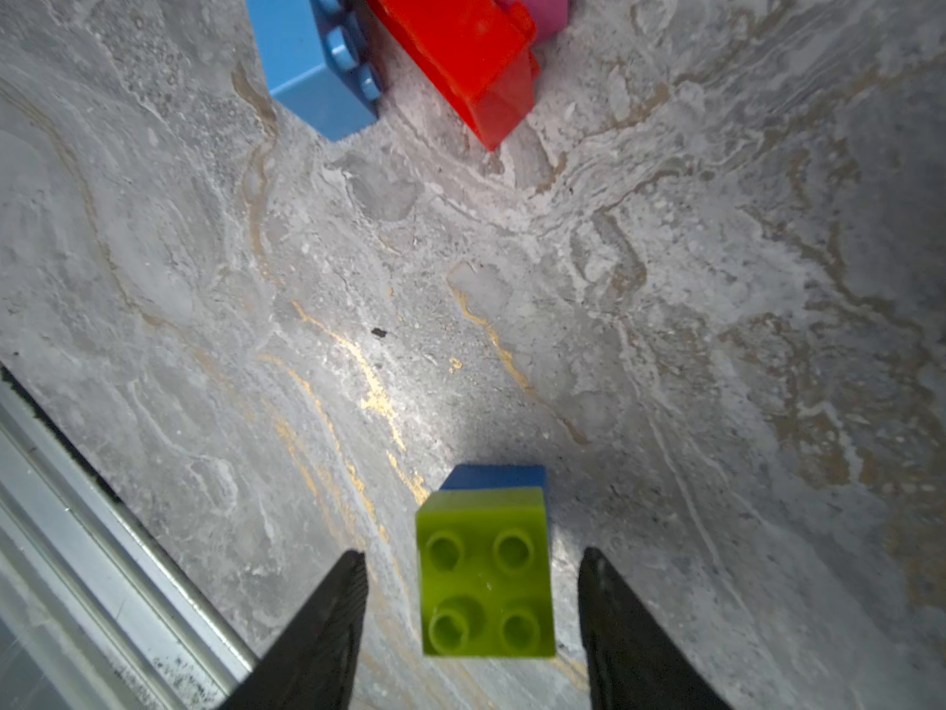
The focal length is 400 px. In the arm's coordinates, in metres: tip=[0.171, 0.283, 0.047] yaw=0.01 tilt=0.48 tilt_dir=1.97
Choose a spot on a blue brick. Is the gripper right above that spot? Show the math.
Blue brick: at (311, 40)
Going straight down, the gripper lands at: (476, 574)
Error right in the image ≈ -0.047 m
Error up in the image ≈ 0.127 m
Image right, in the arm's axes = (cos(yaw), sin(yaw)) = (cos(0.01), sin(0.01)) = (1.000, 0.010)
Image up, in the arm's axes = (-sin(yaw), cos(yaw)) = (-0.010, 1.000)
Move = error right × image right + error up × image up = -0.047 × (1.000, 0.010) + 0.127 × (-0.010, 1.000) = (-0.048, 0.127) m
Goal = tip + move = (0.171, 0.283) + (-0.048, 0.127) = (0.123, 0.410) m
Distance to move = √((-0.048)² + 0.127²) = 0.136 m
Lined up (within 0.02 m)? 0.136 ≥ 0.02, so no
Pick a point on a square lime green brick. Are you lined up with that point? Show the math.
Square lime green brick: at (481, 531)
Going straight down, the gripper lands at: (476, 574)
Error right in the image ≈ 0.002 m
Error up in the image ≈ 0.012 m
Image right, in the arm's axes = (cos(yaw), sin(yaw)) = (cos(0.01), sin(0.01)) = (1.000, 0.010)
Image up, in the arm's axes = (-sin(yaw), cos(yaw)) = (-0.010, 1.000)
Move = error right × image right + error up × image up = 0.002 × (1.000, 0.010) + 0.012 × (-0.010, 1.000) = (0.002, 0.012) m
Goal = tip + move = (0.171, 0.283) + (0.002, 0.012) = (0.173, 0.295) m
Distance to move = √(0.002² + 0.012²) = 0.012 m
Lined up (within 0.02 m)? 0.012 < 0.02, so yes
